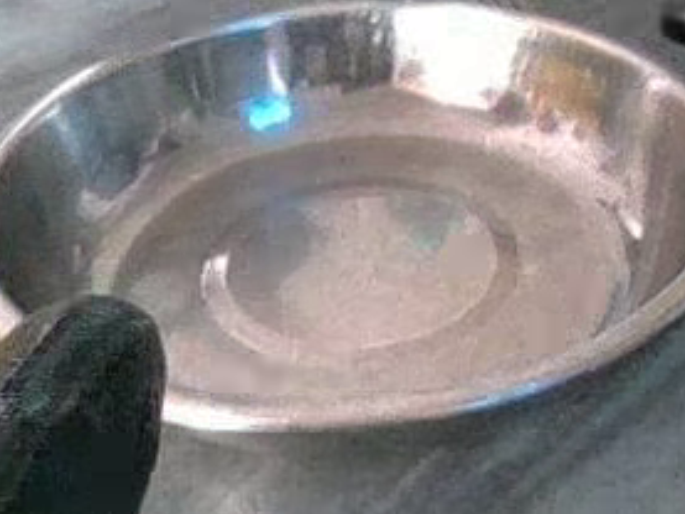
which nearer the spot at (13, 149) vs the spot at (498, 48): the spot at (13, 149)
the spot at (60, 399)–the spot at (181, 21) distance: 0.305 m
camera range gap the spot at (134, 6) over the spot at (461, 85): 0.109 m
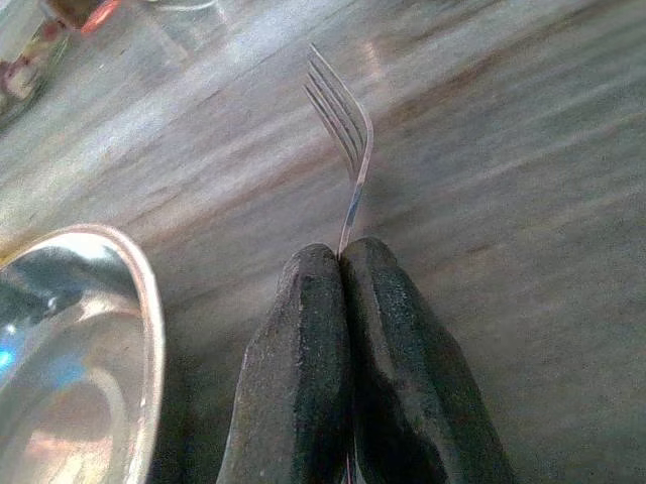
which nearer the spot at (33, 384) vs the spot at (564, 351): the spot at (564, 351)
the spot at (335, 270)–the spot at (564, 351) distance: 0.046 m
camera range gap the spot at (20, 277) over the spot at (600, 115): 0.064 m
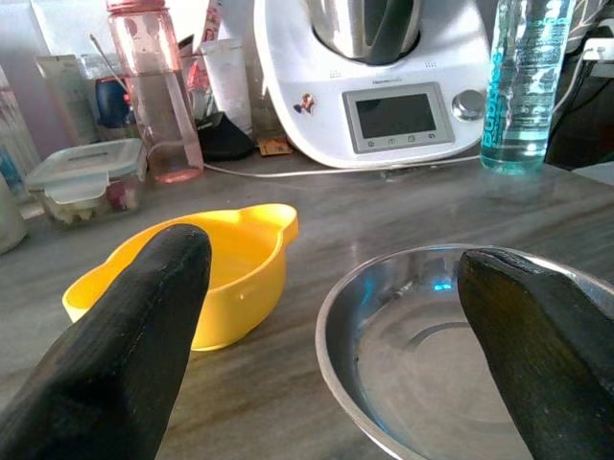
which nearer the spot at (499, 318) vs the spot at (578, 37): the spot at (499, 318)
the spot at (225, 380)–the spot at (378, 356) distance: 0.084 m
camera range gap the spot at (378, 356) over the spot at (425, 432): 0.040 m
